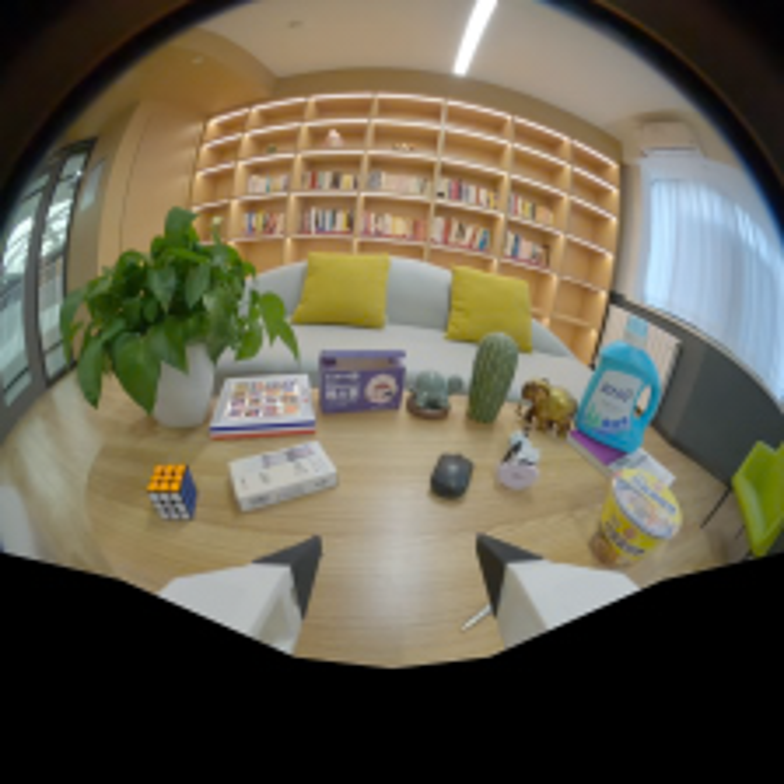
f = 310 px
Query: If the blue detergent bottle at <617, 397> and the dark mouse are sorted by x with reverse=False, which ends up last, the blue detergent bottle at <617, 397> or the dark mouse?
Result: the blue detergent bottle
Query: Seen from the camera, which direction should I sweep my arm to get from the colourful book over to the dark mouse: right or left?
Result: right
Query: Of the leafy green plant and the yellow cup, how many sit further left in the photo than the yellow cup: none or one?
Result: one
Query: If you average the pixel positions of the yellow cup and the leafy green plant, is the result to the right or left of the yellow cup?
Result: left
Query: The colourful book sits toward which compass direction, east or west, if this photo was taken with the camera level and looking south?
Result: east
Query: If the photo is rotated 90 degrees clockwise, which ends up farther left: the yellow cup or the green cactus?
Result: the yellow cup
